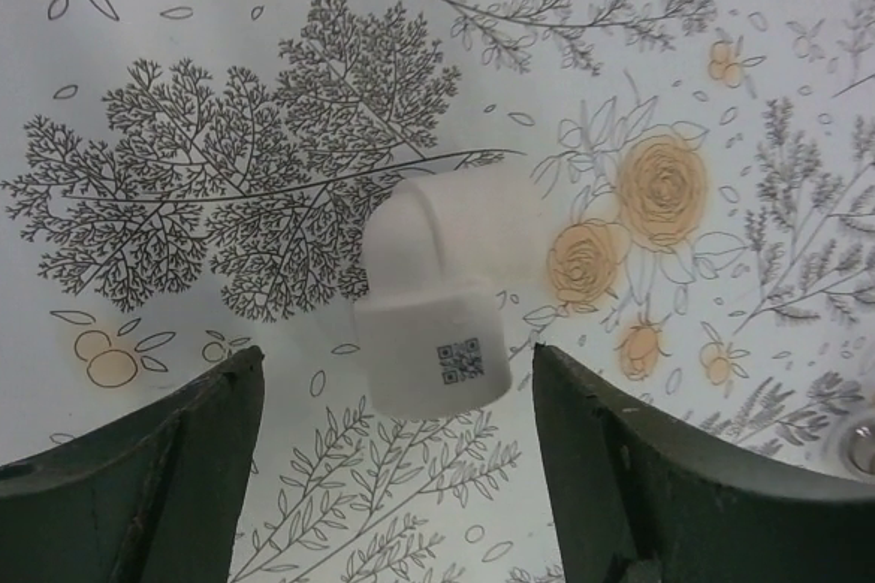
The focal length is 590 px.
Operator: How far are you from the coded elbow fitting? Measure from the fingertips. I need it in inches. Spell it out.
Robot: one inch
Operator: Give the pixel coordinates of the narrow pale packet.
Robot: not in this picture
